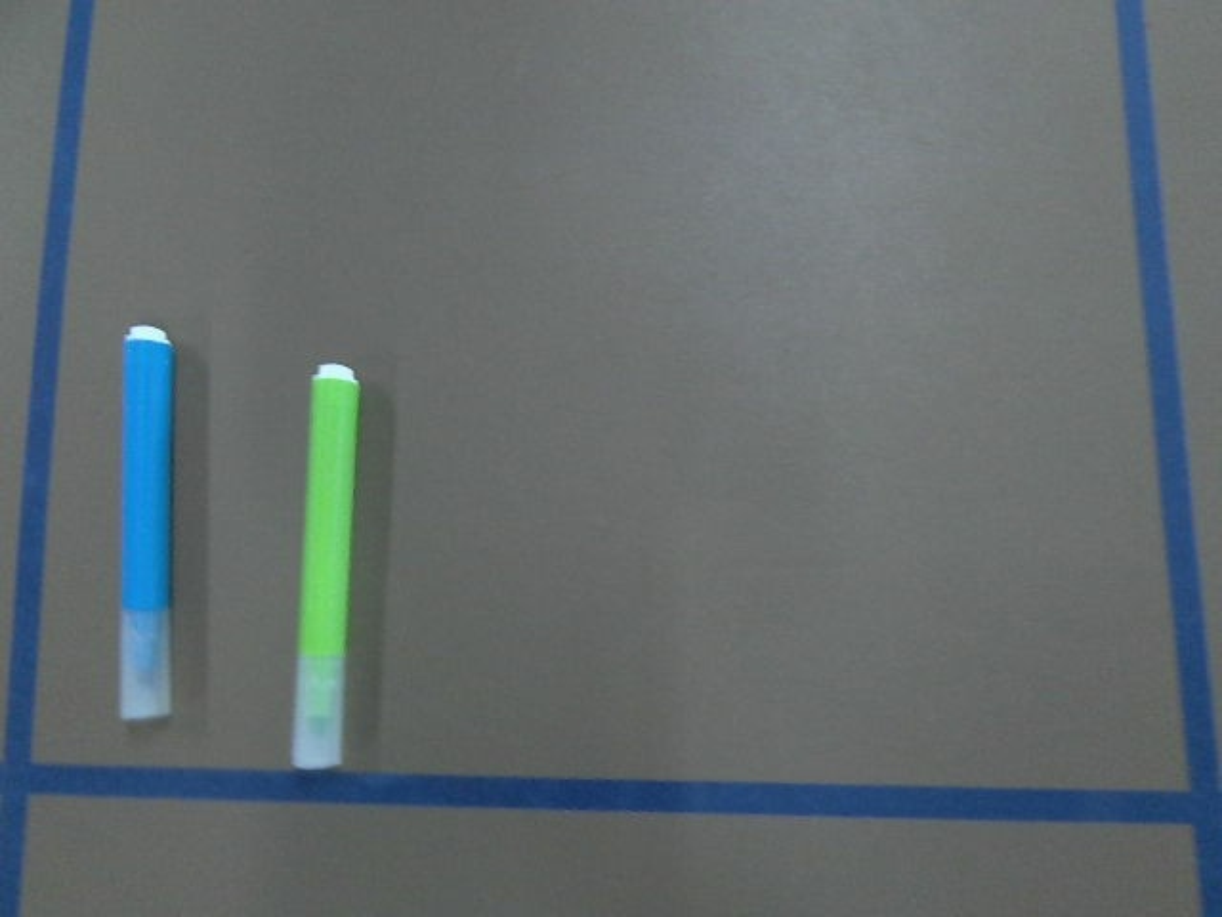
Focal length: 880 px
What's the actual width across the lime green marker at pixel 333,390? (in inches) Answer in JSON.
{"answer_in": 0.6}
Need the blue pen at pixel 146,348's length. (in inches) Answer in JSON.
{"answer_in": 5.4}
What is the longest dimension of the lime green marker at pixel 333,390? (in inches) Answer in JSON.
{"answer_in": 5.4}
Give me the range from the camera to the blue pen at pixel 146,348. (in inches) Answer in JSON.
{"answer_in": 12.3}
